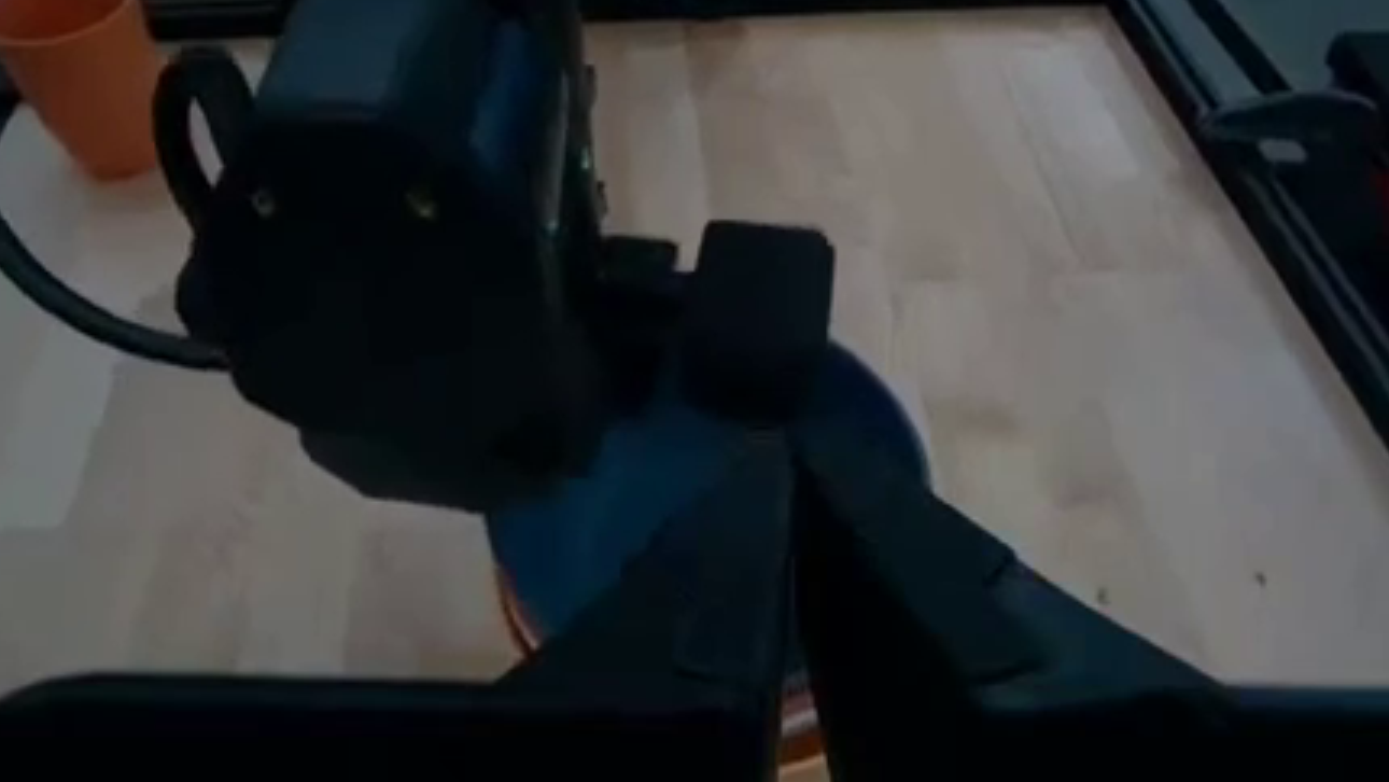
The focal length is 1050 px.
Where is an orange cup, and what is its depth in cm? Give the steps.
Location: (59, 21)
Edge pixels: (31, 104), (147, 23)
Size in the image = √((147 − 31)² + (104 − 23)²) = 141 px
Physical size ≈ 7.4 cm
Depth = focal length × physical size / size in the image = 1050 × 7.4 / 141 = 55.1 cm
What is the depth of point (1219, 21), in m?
2.429
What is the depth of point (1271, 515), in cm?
46.8
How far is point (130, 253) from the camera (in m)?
0.569
